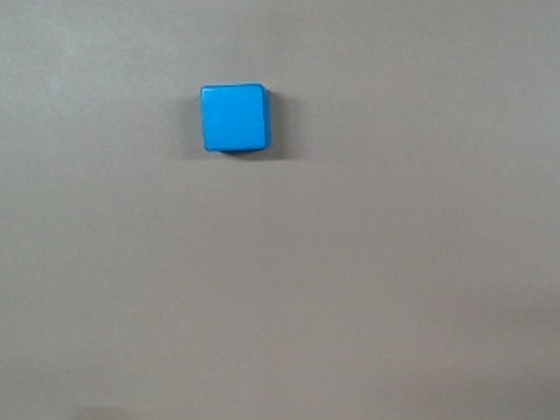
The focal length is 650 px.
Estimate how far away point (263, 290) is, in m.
0.584
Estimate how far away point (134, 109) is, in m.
0.552
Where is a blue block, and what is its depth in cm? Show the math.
Position in the image: (234, 111)
Opposite edges: (203, 120), (268, 116)
Span in the image = √((268 - 203)² + (120 - 116)²) = 65 px
Actual span ≈ 5.1 cm
Distance = focal length × actual span / span in the image = 650 × 5.1 / 65 = 51.0 cm
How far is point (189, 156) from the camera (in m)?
0.560
